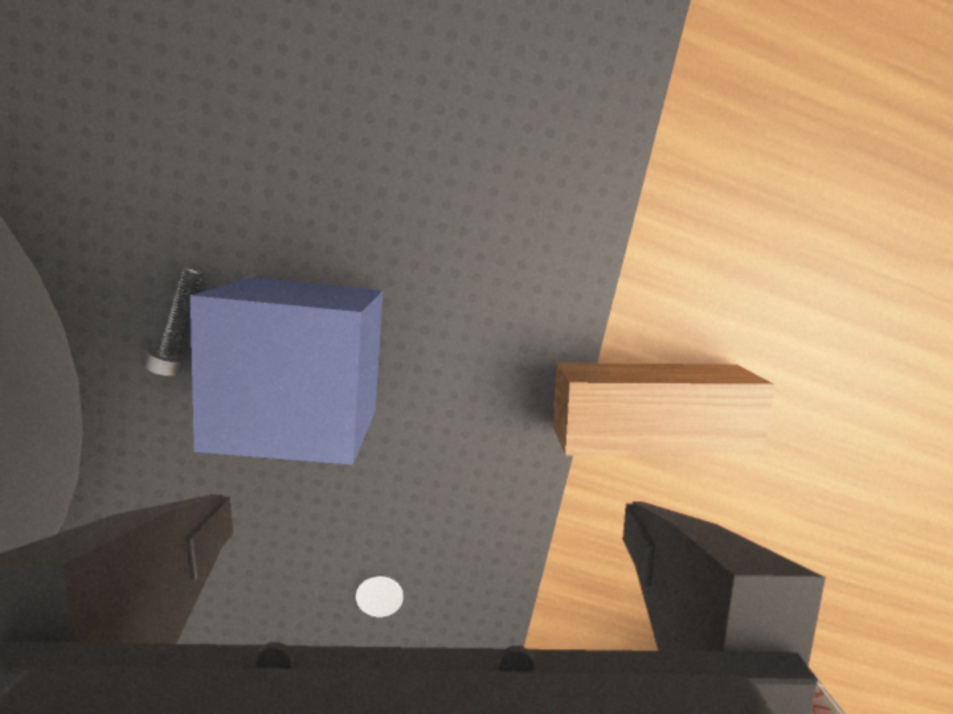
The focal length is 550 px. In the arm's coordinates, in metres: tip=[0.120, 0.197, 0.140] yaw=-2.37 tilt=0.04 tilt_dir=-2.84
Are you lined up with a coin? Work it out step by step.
Coin: pixel (379, 595)
Where the gripper would land: (441, 373)
Offset right in the picture ≈ -0.032 m
Offset up in the picture ≈ -0.119 m
Picture right, in the arm's axes = (cos(yaw), sin(yaw)) = (cos(-2.37), sin(-2.37)) = (-0.717, -0.697)
Picture up, in the arm's axes = (-sin(yaw), cos(yaw)) = (0.697, -0.717)
Move = offset right · picture right + offset up · picture up = -0.032 · (-0.717, -0.697) + (-0.119) · (0.697, -0.717) = (-0.060, 0.108) m
Target = tip + move = (0.120, 0.197) + (-0.060, 0.108) = (0.060, 0.305) m
Distance to move = √((-0.060)² + 0.108²) = 0.124 m
Lined up (within 0.02 m)? 0.124 ≥ 0.02, so no
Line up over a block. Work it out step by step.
Block: pixel (285, 369)
Where the gripper would land: (441, 373)
Offset right in the picture ≈ -0.054 m
Offset up in the picture ≈ 0.018 m
Picture right, in the arm's axes = (cos(yaw), sin(yaw)) = (cos(-2.37), sin(-2.37)) = (-0.717, -0.697)
Picture up, in the arm's axes = (-sin(yaw), cos(yaw)) = (0.697, -0.717)
Move = offset right · picture right + offset up · picture up = -0.054 · (-0.717, -0.697) + 0.018 · (0.697, -0.717) = (0.051, 0.025) m
Target = tip + move = (0.120, 0.197) + (0.051, 0.025) = (0.171, 0.222) m
Distance to move = √(0.051² + 0.025²) = 0.057 m
Already lined up (within 0.02 m)? 0.057 ≥ 0.02, so no
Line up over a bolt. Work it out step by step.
Bolt: pixel (175, 328)
Where the gripper would land: (441, 373)
Offset right in the picture ≈ -0.114 m
Offset up in the picture ≈ 0.022 m
Picture right, in the arm's axes = (cos(yaw), sin(yaw)) = (cos(-2.37), sin(-2.37)) = (-0.717, -0.697)
Picture up, in the arm's axes = (-sin(yaw), cos(yaw)) = (0.697, -0.717)
Move = offset right · picture right + offset up · picture up = -0.114 · (-0.717, -0.697) + 0.022 · (0.697, -0.717) = (0.097, 0.064) m
Target = tip + move = (0.120, 0.197) + (0.097, 0.064) = (0.217, 0.261) m
Distance to move = √(0.097² + 0.064²) = 0.116 m
Already lined up (within 0.02 m)? 0.116 ≥ 0.02, so no
